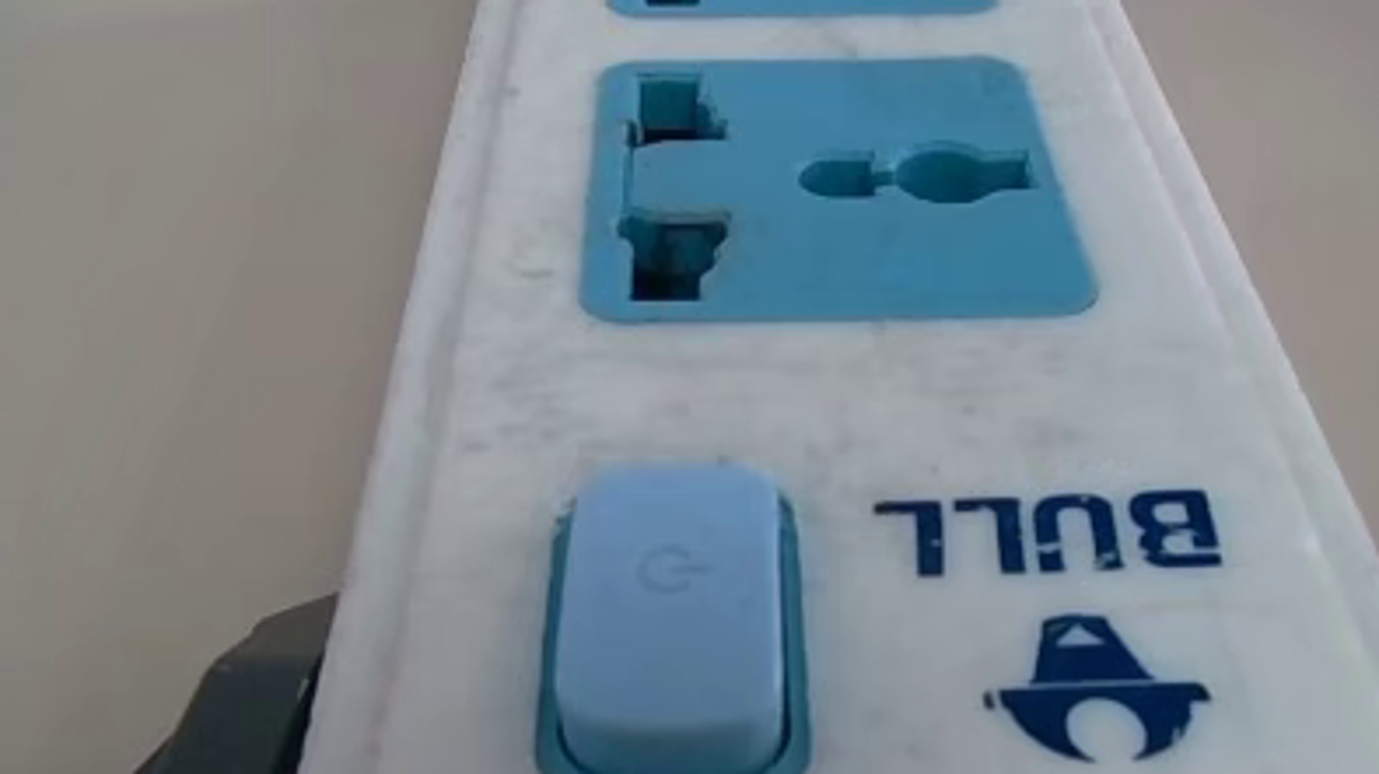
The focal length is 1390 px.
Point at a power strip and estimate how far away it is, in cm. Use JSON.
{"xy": [887, 772], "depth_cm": 6.3}
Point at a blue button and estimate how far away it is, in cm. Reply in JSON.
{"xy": [670, 600], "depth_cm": 6.5}
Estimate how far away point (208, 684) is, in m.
0.08
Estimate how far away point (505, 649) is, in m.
0.07
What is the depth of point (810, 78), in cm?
10.0
